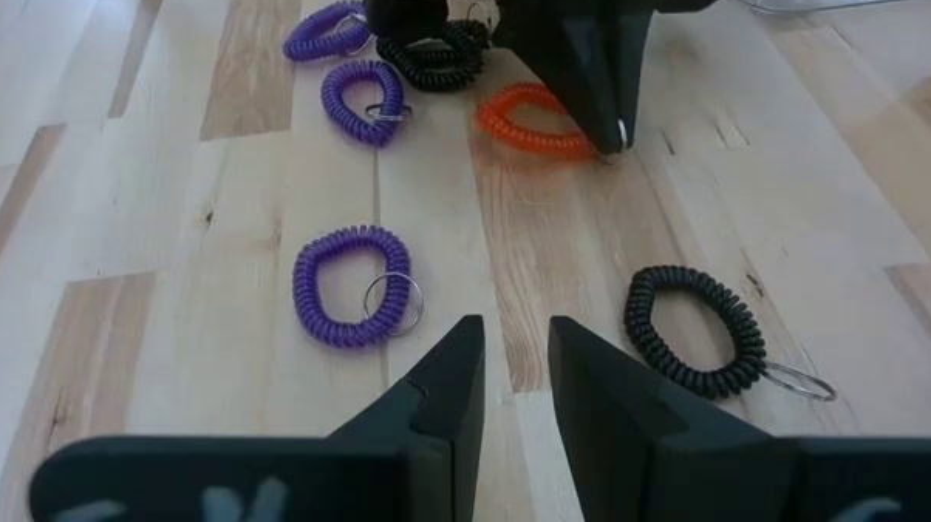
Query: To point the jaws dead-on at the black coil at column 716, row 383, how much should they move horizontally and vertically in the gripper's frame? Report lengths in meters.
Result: right: 0.073 m; down: 0.048 m
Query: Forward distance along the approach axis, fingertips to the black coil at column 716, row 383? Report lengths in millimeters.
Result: 47 mm
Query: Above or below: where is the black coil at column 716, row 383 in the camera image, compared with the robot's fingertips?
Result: below
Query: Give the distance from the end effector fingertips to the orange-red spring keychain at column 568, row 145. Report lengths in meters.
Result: 0.140 m
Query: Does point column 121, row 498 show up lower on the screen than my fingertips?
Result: yes
